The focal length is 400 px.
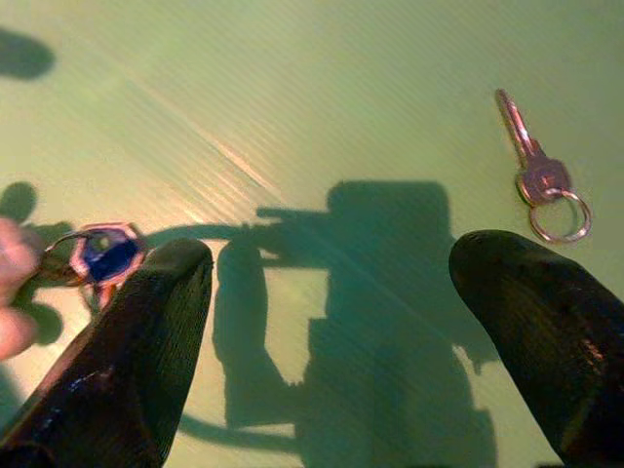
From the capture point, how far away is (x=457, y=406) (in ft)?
0.421

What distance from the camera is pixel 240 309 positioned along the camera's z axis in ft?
0.422

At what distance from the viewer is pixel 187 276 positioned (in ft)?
0.257

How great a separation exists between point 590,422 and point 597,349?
12 millimetres

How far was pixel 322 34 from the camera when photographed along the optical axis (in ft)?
0.480

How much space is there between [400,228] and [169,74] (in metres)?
0.099

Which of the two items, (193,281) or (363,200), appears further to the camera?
(363,200)

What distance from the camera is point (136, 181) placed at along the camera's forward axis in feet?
0.445

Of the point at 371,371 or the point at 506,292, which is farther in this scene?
the point at 371,371

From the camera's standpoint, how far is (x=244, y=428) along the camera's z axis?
0.124 m

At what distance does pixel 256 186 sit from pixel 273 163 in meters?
0.010

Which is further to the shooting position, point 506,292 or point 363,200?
point 363,200

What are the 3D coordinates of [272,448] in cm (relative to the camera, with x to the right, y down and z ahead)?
(-1.2, 6.8, 12.4)

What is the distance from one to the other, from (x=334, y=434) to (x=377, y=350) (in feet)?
0.097

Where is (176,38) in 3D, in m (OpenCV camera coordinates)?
(-0.049, -0.070, 0.143)

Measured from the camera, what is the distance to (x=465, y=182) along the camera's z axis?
0.465 feet

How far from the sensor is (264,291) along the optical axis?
0.428ft

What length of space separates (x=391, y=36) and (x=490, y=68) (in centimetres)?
3.9

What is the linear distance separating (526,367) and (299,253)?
0.076 meters

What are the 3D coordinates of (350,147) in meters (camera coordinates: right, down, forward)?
(0.014, -0.030, 0.142)

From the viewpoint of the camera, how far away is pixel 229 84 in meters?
0.142
